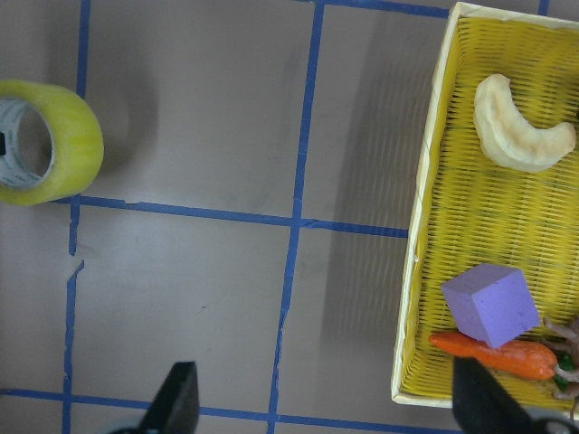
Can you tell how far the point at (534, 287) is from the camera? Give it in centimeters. around 47.4cm
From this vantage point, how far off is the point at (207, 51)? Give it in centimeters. around 44.0cm
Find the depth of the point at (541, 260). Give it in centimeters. around 47.1cm
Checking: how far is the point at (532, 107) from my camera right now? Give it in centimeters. around 44.5cm
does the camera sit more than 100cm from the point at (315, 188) no
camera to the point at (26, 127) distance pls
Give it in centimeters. around 45.1cm
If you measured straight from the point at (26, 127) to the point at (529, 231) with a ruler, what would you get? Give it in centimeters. around 56.1cm
